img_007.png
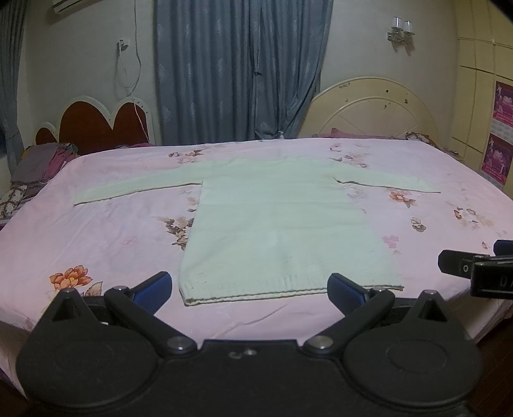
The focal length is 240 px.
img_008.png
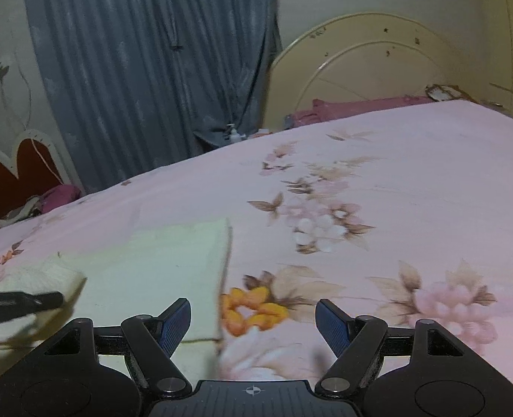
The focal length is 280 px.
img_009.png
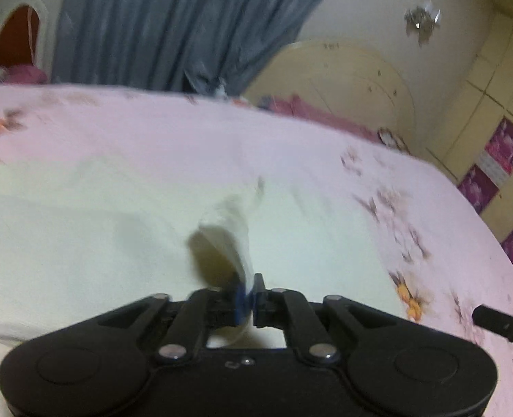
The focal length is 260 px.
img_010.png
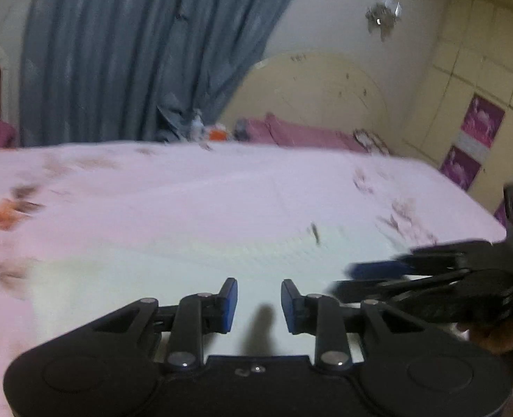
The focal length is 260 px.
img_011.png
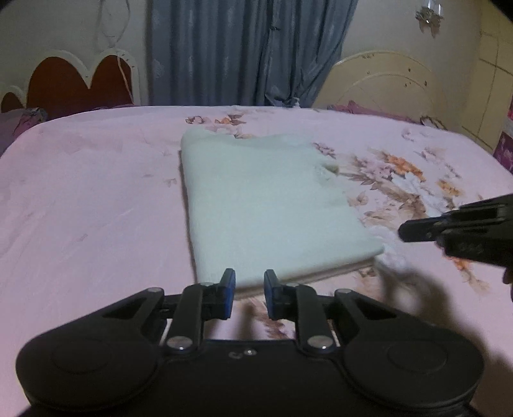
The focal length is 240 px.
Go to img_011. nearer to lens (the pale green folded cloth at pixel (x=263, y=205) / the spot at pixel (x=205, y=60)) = the pale green folded cloth at pixel (x=263, y=205)
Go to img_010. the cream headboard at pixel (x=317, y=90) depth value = 166 centimetres
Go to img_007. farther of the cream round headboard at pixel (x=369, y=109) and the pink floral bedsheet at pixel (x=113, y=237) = the cream round headboard
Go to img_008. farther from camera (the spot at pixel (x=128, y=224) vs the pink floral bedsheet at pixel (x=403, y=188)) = the spot at pixel (x=128, y=224)
